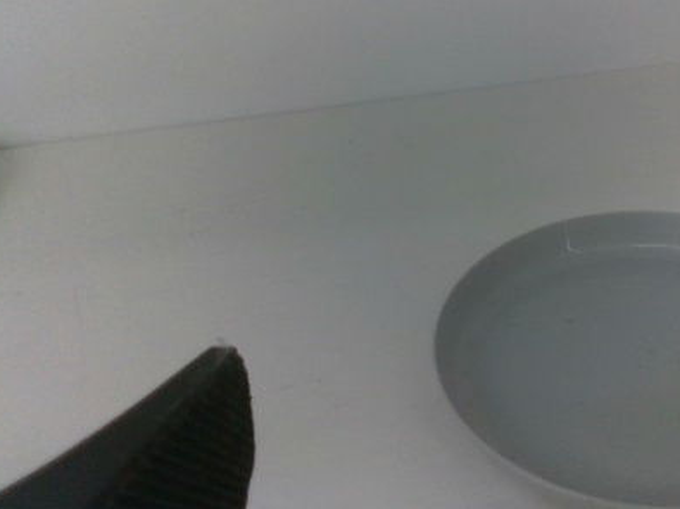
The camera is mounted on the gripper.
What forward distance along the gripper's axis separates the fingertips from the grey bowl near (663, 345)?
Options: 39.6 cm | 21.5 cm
21.5 cm
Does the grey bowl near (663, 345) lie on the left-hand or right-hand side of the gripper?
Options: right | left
right
